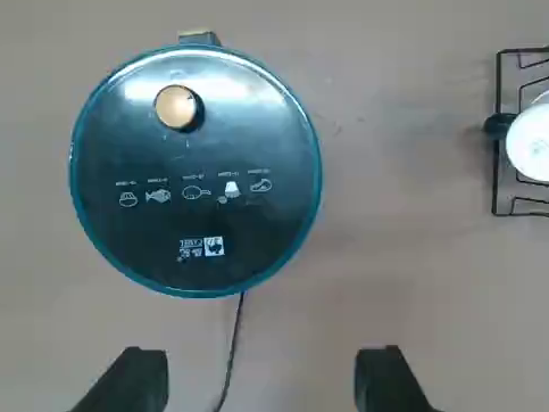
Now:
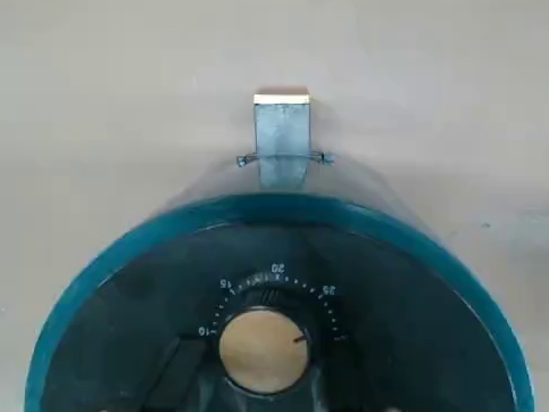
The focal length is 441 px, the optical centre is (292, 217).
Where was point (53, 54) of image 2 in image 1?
[51, 42]
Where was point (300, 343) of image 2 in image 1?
[190, 99]
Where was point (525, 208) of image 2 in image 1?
[386, 105]
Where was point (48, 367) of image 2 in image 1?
[78, 148]
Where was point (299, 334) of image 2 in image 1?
[189, 95]
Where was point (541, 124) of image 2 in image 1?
[385, 46]
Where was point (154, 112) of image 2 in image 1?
hidden
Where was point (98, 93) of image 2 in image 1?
[84, 65]
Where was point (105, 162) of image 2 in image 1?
hidden
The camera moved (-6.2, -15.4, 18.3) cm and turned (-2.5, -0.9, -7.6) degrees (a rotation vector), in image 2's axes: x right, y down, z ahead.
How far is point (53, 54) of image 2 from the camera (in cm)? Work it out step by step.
In image 1: (51, 42)
Lens distortion: small
Corrected for the turn = (51, 42) rotated by (2.5, 0.9, 7.6) degrees = (82, -10)
Shift in y = -10 − 54 = -64 px
Pixels from centre = -10 − 217 = -227 px
Depth = (focal length × move down − pixels from centre × move ahead) ÷ shift = (441 × (-15.4) − (-227) × 18.3) ÷ (-64) = (-6791.4 − (-4154.1)) ÷ (-64) = -2637.3 ÷ (-64) = 41.2 cm
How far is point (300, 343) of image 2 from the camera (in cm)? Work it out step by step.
In image 1: (190, 99)
Lens distortion: small
Corrected for the turn = (190, 99) rotated by (2.5, 0.9, 7.6) degrees = (214, 66)
Shift in y = 66 − 343 = -277 px
Pixels from centre = 66 − 217 = -151 px
Depth = (focal length × move down − pixels from centre × move ahead) ÷ shift = (441 × (-15.4) − (-151) × 18.3) ÷ (-277) = (-6791.4 − (-2763.3)) ÷ (-277) = -4028.1 ÷ (-277) = 14.5 cm
